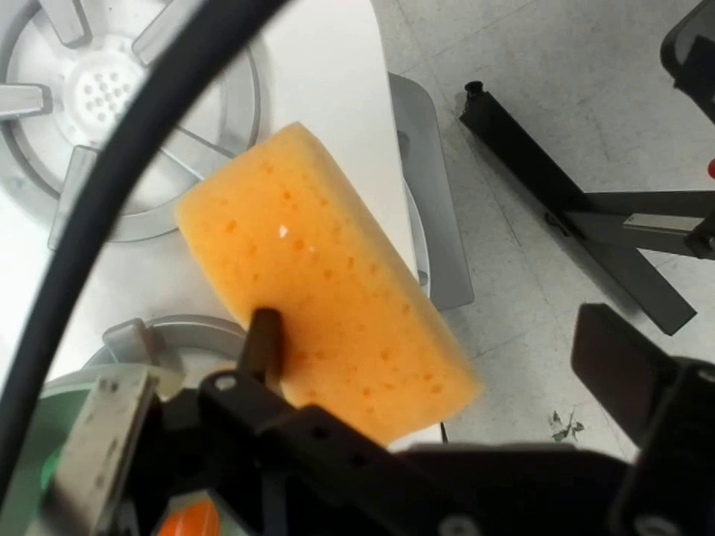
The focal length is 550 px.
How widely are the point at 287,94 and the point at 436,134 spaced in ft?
0.899

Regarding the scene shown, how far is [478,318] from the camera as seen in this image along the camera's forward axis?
3.984 feet

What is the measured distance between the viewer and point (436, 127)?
504 millimetres

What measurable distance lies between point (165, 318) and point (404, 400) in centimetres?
14.2

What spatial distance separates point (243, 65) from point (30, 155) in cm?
11.1

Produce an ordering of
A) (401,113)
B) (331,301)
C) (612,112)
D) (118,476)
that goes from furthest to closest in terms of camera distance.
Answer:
(612,112)
(401,113)
(331,301)
(118,476)

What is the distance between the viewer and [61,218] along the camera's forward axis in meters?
0.235

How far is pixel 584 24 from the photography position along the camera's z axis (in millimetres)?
1125

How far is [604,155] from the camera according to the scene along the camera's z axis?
1161mm

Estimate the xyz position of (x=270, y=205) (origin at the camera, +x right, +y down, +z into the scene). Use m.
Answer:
(-0.026, -0.019, 0.162)

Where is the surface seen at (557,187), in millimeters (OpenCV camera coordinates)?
(389, -157, 1085)

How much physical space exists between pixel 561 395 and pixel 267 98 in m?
1.165

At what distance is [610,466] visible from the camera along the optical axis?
0.093 metres

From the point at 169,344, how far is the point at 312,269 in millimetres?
131

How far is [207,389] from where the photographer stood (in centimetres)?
11.0

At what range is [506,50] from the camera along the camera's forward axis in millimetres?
1128

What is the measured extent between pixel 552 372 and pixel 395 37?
79.6 centimetres

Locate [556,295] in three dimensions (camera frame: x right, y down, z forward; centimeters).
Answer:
(43.3, 5.9, 121.1)

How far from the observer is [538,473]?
91 millimetres

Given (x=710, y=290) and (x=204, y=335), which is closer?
(x=204, y=335)

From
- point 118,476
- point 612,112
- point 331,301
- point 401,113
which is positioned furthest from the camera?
point 612,112

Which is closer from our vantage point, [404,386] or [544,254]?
[404,386]

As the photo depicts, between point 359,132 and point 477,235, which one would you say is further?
point 477,235
